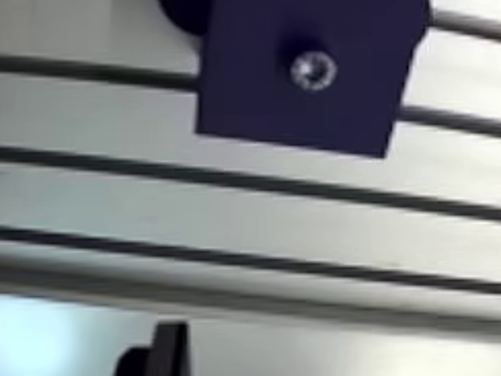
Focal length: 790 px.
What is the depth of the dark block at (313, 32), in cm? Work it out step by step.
True span ≈ 7.3 cm
Edge pixels: (211, 18), (414, 47)
Span in the image = √((414 - 211)² + (47 - 18)²) = 205 px
Distance from the camera = focal length · true span / span in the image = 790 · 7.3 / 205 = 28.1 cm
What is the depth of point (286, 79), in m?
0.280
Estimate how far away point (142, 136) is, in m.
0.374
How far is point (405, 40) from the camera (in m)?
0.271
